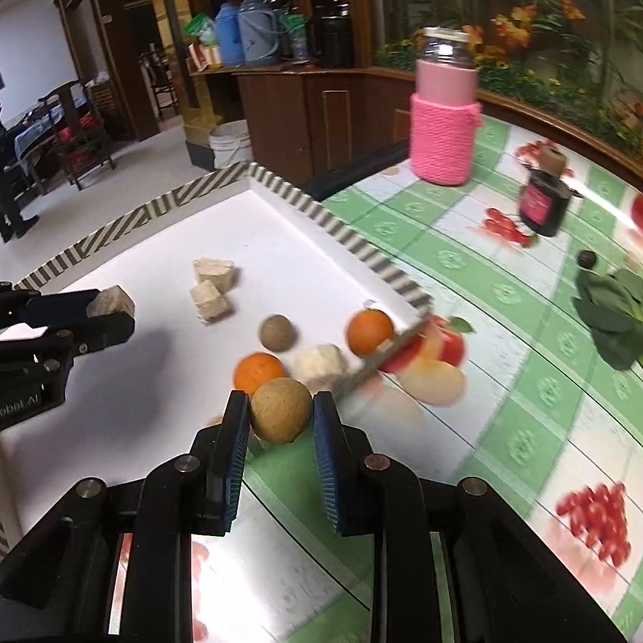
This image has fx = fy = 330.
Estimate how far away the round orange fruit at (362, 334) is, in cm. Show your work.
Real size ≈ 3.0 cm
Edges: (348, 346), (388, 315)
Apparent size = √((388 − 348)² + (346 − 315)²) = 51 px
Depth = focal length × real size ÷ apparent size = 330 × 3.0 ÷ 51 = 19.4 cm
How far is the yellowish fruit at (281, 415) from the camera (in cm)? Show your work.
Real size ≈ 2.3 cm
Edges: (281, 377), (281, 443)
Apparent size = 443 − 377 = 66 px
Depth = focal length × real size ÷ apparent size = 330 × 2.3 ÷ 66 = 11.5 cm
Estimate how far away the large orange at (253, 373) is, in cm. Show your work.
Real size ≈ 2.9 cm
Edges: (234, 385), (278, 359)
Apparent size = √((278 − 234)² + (385 − 359)²) = 51 px
Depth = focal length × real size ÷ apparent size = 330 × 2.9 ÷ 51 = 18.8 cm
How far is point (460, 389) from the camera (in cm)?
18.1
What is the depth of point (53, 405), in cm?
10.3
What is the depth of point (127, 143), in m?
3.023
